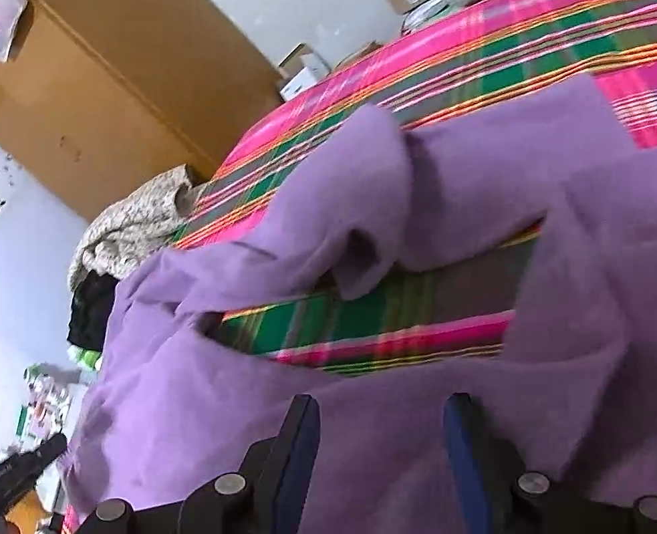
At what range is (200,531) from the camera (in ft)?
0.20

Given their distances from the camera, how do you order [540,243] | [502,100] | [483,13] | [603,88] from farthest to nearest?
[483,13]
[502,100]
[603,88]
[540,243]

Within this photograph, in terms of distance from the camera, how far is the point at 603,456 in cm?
9.3

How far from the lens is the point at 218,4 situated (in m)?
1.25

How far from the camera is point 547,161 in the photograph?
0.18 metres

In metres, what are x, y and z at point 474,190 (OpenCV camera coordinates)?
(0.077, -0.042, 0.206)

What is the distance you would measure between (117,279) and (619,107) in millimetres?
1084

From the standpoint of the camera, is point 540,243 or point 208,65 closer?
point 540,243

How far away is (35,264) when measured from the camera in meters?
1.36

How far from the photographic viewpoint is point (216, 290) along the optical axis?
0.31 meters

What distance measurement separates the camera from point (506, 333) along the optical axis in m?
0.14

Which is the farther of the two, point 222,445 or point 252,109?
point 252,109

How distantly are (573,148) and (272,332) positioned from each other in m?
0.21

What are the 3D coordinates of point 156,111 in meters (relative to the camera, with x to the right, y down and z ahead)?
(-0.489, -0.435, 1.021)

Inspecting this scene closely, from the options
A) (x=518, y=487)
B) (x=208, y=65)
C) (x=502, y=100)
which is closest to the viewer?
(x=518, y=487)

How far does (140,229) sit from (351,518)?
100.3cm

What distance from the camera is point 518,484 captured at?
0.226ft

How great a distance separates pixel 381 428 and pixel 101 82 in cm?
118.5

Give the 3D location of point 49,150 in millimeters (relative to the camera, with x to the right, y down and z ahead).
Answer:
(-1041, -443, 1215)

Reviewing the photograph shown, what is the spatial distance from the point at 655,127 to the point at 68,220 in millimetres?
1873

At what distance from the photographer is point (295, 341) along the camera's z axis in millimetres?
249

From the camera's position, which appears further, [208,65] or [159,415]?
[208,65]

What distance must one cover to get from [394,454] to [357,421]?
0.02m
